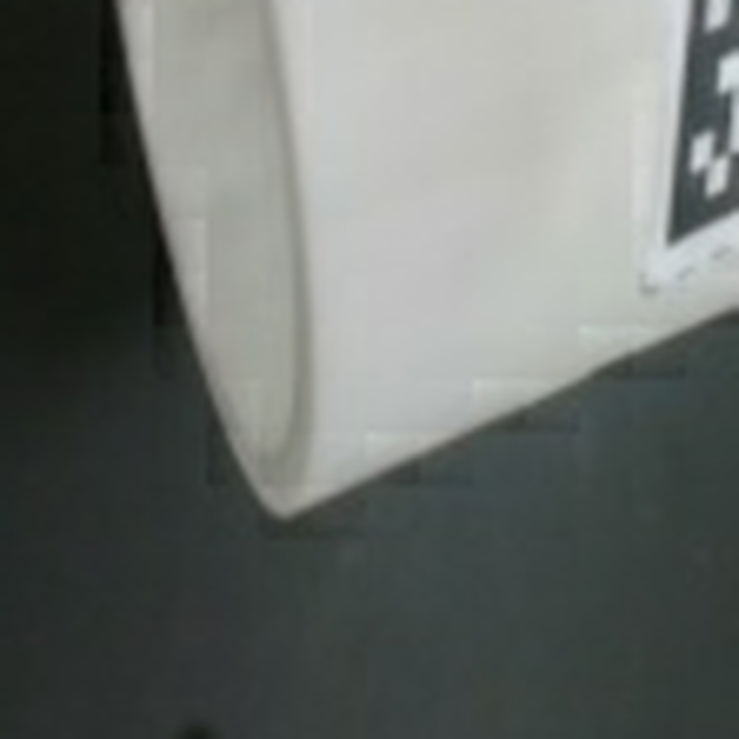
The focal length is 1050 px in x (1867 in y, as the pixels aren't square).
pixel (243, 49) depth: 137 mm.
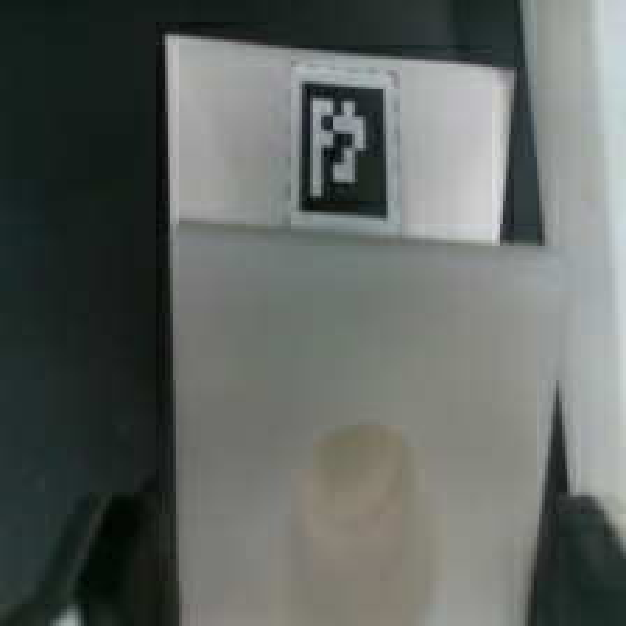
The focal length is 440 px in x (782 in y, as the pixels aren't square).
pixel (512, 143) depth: 118 mm.
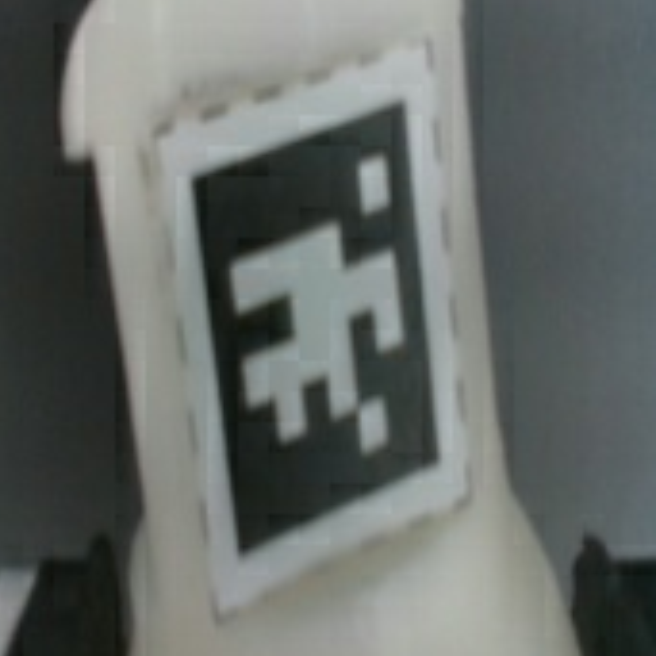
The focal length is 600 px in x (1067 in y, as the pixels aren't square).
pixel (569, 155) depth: 129 mm.
